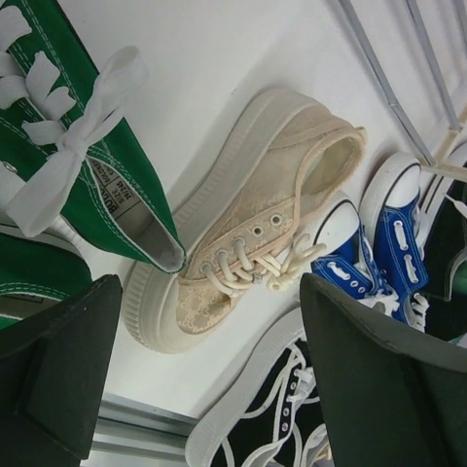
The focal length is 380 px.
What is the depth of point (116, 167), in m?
0.209
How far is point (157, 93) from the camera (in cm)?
26.8
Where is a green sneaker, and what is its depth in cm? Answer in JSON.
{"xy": [8, 70], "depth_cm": 15.7}
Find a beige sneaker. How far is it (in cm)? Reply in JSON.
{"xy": [289, 155], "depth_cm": 27.9}
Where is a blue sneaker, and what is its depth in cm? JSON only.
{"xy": [394, 228], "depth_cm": 46.6}
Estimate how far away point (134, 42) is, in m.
0.244
